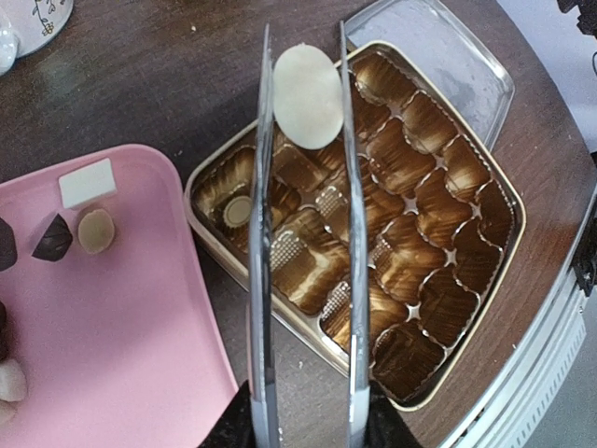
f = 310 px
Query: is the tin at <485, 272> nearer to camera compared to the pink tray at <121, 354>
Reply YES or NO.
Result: NO
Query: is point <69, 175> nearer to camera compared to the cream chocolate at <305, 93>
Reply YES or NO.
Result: NO
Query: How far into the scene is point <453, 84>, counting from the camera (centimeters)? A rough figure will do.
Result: Along the camera's viewing axis, point <453, 84> is 28 cm out.
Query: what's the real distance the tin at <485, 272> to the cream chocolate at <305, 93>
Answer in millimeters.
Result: The tin at <485, 272> and the cream chocolate at <305, 93> are 176 mm apart.
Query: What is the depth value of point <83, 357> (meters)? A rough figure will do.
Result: The distance from the camera to point <83, 357> is 0.15 m.
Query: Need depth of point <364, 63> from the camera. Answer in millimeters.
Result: The camera is separated from point <364, 63> by 193 mm.
